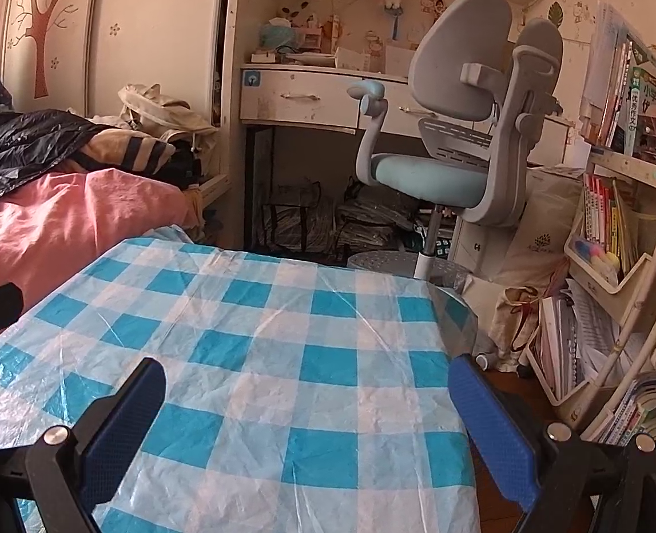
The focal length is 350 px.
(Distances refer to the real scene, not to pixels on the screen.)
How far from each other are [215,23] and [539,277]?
1.305 metres

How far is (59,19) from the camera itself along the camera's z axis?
2.844 feet

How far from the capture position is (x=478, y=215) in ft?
2.218

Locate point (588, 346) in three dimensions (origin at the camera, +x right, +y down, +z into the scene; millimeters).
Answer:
(637, 194, 667)

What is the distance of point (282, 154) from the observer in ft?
5.505

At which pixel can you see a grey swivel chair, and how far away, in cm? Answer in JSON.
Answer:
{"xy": [456, 131], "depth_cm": 69.7}

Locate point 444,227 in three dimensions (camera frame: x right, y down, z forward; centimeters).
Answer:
(50.8, -16.7, 147.5)

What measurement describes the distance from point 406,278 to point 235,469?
371 millimetres

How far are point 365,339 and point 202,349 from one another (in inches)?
6.91

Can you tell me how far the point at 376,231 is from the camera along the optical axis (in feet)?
5.036

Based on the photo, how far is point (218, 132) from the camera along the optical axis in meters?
1.066

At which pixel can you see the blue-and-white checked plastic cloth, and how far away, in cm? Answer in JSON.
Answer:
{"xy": [261, 394], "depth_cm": 29.5}

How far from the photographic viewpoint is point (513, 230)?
86.0 cm

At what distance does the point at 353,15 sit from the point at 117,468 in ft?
5.861

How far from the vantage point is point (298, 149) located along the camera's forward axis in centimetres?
166.5

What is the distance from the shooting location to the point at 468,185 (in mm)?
686

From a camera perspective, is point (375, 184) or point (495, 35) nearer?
point (495, 35)

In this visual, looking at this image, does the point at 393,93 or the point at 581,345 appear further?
the point at 393,93

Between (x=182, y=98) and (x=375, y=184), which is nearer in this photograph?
(x=375, y=184)
